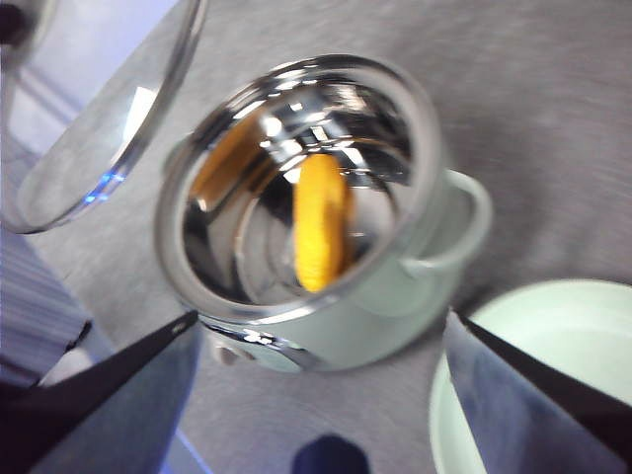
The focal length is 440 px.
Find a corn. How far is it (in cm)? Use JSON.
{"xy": [321, 220], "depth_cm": 36.5}
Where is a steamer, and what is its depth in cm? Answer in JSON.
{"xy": [326, 297], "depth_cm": 27.4}
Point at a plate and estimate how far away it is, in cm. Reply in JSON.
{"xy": [578, 331], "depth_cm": 32.1}
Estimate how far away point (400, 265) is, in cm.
28.5
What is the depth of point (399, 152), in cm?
37.7
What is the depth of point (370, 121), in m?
0.382
